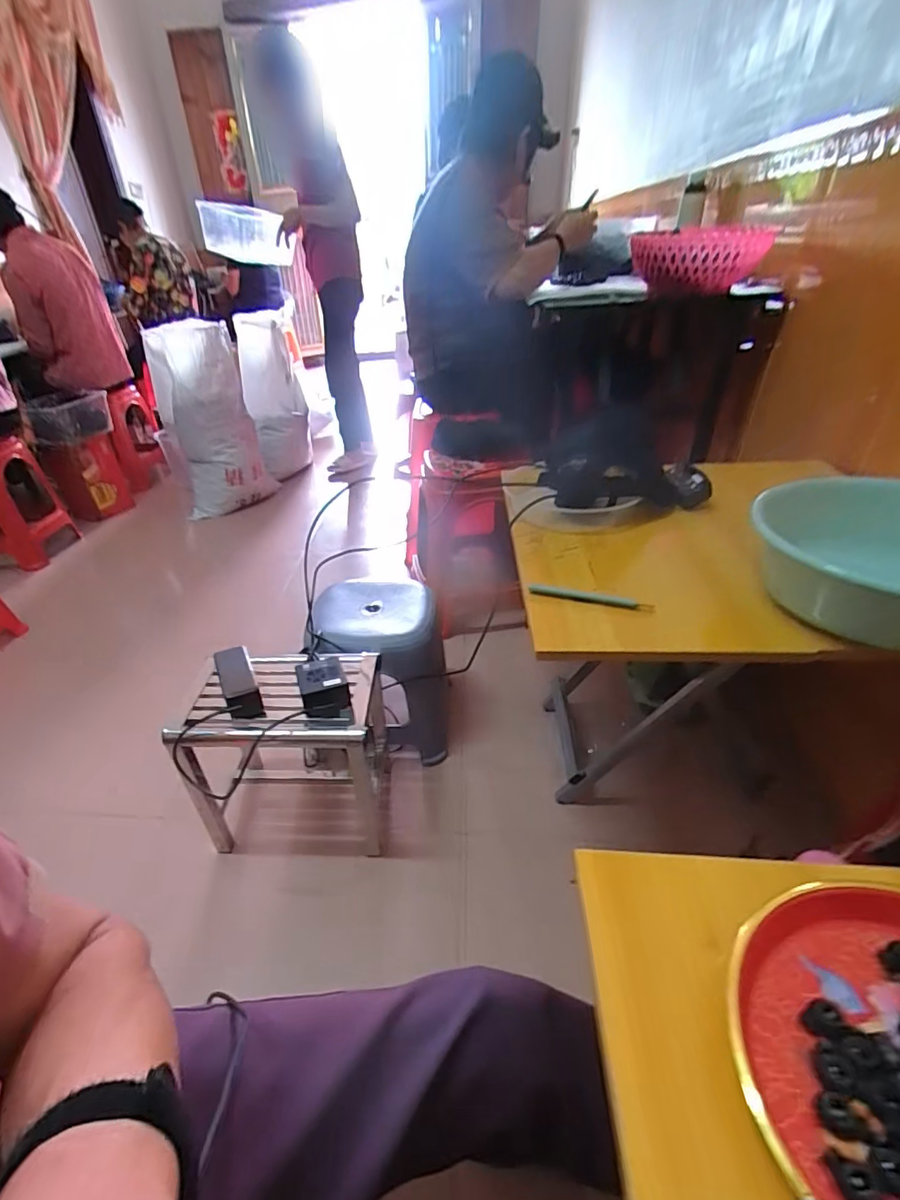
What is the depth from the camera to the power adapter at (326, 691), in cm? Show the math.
Edges: (323, 656), (323, 719)
Real span across the view ≈ 10.0 cm
Apparent span = 719 - 656 = 63 px
Focal length ≈ 530 px
Distance = focal length * real span / apparent span = 530 * 10.0 / 63 = 84.1 cm
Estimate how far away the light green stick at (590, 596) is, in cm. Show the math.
Edges: (528, 589), (652, 607)
Real span across the view ≈ 16.1 cm
Apparent span = sqrt((652 - 528)^2 + (607 - 589)^2) = 125 px
Distance = focal length * real span / apparent span = 530 * 16.1 / 125 = 68.3 cm
